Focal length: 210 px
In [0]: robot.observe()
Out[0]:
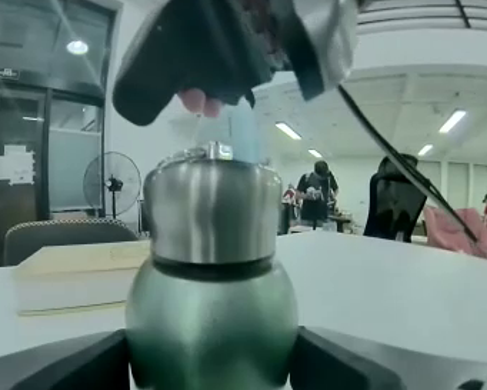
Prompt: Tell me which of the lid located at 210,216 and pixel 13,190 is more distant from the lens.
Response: pixel 13,190

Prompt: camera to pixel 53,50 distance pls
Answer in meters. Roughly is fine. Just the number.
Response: 2.3

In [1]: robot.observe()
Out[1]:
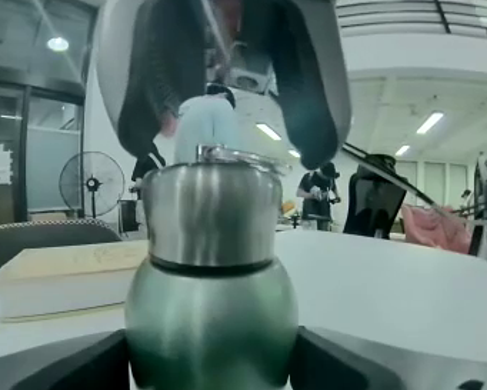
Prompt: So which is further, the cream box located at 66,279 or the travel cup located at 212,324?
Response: cream box

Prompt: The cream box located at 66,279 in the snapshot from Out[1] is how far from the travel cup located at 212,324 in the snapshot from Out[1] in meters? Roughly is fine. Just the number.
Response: 0.2

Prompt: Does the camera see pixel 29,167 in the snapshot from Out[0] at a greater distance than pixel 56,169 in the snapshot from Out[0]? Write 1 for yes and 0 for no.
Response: 0

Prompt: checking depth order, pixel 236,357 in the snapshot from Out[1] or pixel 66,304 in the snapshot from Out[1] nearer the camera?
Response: pixel 236,357 in the snapshot from Out[1]

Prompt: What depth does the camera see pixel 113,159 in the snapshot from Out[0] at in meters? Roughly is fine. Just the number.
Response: 2.7

